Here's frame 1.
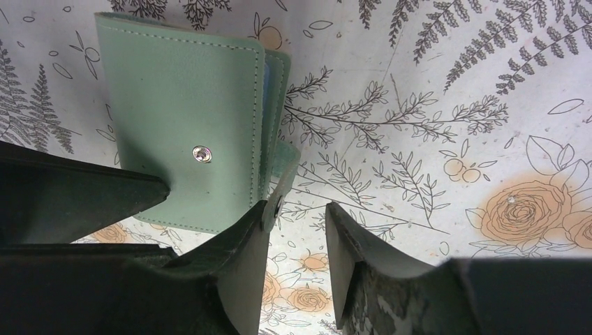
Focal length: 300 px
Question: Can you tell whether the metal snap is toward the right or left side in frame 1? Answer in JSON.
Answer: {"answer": "left"}

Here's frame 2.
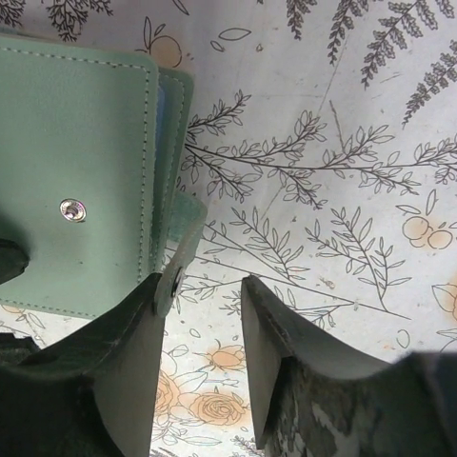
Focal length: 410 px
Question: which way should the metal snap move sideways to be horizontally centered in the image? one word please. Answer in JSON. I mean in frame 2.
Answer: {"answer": "right"}

